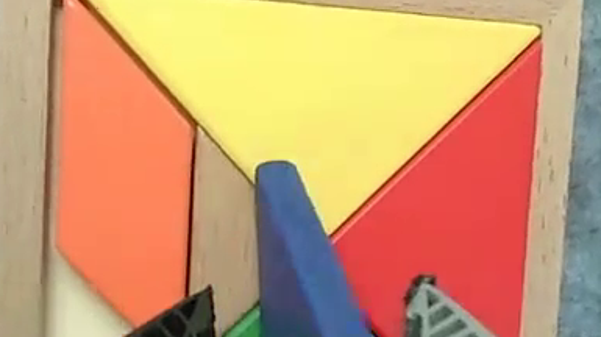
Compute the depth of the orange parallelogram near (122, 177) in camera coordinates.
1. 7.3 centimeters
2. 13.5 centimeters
2.

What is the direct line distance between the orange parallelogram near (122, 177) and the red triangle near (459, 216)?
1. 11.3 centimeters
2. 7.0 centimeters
2.

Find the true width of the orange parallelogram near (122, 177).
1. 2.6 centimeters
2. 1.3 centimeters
1.

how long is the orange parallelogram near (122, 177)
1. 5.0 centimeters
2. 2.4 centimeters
1.

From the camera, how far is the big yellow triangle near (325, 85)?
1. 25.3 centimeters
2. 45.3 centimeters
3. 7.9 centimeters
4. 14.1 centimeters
4.

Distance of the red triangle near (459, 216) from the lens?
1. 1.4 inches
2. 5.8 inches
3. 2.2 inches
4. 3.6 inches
2.

